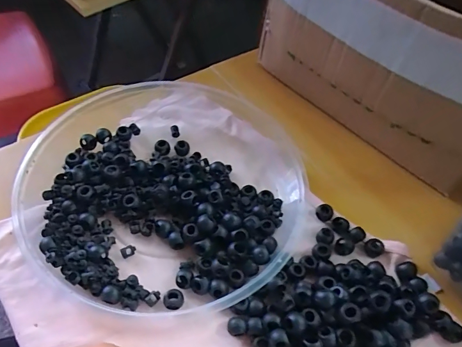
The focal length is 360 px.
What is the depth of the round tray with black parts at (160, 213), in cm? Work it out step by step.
Opposite edges: (10, 200), (306, 200)
Real size: about 26.4 cm
Size in pixels = 306 - 10 = 296 px
Distance = focal length * real size / size in pixels = 360 * 26.4 / 296 = 32.1 cm
